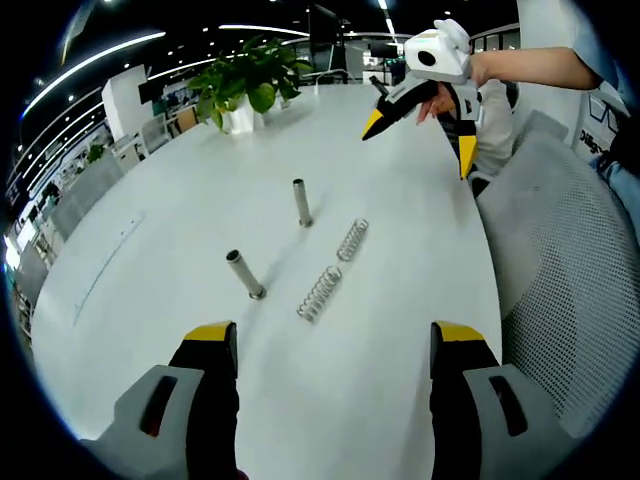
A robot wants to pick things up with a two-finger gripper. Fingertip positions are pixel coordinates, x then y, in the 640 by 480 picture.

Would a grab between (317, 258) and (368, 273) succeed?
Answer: No

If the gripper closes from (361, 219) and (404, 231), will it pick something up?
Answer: No

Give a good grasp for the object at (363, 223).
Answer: [[332, 231], [379, 245]]

